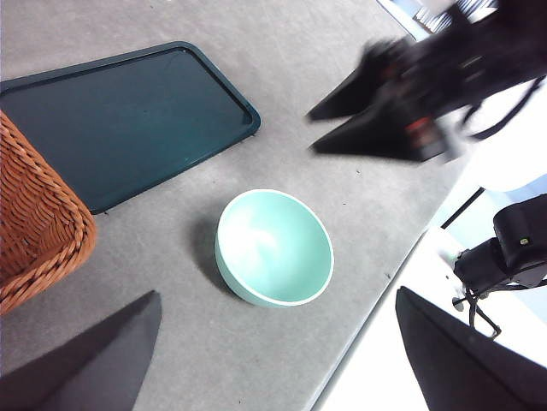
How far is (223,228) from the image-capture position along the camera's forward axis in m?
0.38

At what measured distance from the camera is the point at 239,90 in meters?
0.55

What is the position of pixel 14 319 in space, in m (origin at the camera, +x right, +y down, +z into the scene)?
(-0.197, 0.085, 0.289)

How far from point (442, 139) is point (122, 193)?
0.29 meters

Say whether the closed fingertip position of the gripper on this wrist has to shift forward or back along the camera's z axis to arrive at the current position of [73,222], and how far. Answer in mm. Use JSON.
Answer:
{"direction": "forward", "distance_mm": 162}

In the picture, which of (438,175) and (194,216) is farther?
(438,175)

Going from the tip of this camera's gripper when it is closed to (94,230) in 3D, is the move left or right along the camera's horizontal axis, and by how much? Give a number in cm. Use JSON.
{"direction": "left", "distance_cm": 13.9}

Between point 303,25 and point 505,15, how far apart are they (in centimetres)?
52.9

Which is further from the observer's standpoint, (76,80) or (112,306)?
(76,80)

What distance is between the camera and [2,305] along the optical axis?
0.785 feet

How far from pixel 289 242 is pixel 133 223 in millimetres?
162

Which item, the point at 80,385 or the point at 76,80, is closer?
the point at 80,385

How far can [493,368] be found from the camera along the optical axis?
0.250 feet

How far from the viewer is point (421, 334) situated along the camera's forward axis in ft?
0.34

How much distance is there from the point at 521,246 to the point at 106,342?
471 millimetres

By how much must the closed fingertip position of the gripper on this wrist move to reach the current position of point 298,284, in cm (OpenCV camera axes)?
(1.8, 5.0, 26.9)

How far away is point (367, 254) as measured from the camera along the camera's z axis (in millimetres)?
491

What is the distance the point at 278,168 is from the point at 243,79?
0.16 m

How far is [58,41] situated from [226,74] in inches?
8.10

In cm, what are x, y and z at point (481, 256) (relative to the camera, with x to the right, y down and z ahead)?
(26.4, 6.6, 51.1)

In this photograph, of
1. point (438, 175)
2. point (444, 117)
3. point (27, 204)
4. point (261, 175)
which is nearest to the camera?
point (444, 117)

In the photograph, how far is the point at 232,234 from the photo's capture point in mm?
415

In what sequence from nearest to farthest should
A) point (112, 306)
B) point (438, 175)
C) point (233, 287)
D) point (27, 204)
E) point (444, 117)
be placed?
1. point (444, 117)
2. point (27, 204)
3. point (112, 306)
4. point (233, 287)
5. point (438, 175)

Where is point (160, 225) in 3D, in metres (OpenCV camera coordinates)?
(-0.118, 0.019, 0.383)

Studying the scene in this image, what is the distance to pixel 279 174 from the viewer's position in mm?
495

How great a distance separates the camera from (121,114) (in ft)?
1.40

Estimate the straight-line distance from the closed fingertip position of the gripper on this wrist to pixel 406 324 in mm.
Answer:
37
